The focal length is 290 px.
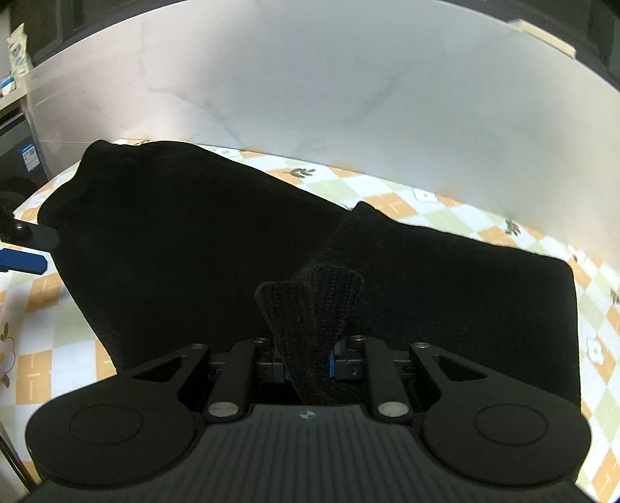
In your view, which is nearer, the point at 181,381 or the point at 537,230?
the point at 181,381

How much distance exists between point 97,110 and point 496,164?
31.82 inches

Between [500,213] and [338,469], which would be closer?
[338,469]

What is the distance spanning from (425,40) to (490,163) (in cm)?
18.4

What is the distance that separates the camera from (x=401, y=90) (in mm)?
304

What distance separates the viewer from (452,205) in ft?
1.200

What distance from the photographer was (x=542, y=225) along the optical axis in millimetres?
332

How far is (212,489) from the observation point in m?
0.033

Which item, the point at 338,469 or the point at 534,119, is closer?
the point at 338,469

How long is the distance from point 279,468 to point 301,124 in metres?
0.418

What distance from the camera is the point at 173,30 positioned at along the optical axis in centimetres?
31.9

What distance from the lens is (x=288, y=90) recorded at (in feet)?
1.168

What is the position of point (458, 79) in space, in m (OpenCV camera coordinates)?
(0.183, -0.216, 0.264)

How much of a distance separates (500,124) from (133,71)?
24.45 inches

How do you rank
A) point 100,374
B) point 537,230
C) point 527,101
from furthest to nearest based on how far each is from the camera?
point 537,230
point 527,101
point 100,374

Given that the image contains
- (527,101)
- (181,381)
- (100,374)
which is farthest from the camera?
(527,101)

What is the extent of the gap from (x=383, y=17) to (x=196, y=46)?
28.5 centimetres

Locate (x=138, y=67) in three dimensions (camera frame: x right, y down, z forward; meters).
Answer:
(-0.319, -0.360, 0.382)

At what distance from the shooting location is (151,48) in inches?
13.76

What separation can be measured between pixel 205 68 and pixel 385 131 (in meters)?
0.296

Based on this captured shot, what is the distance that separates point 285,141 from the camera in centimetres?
41.6

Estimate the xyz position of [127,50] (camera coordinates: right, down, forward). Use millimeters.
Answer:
(-344, -396, 358)

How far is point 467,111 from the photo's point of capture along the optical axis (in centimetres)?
28.6
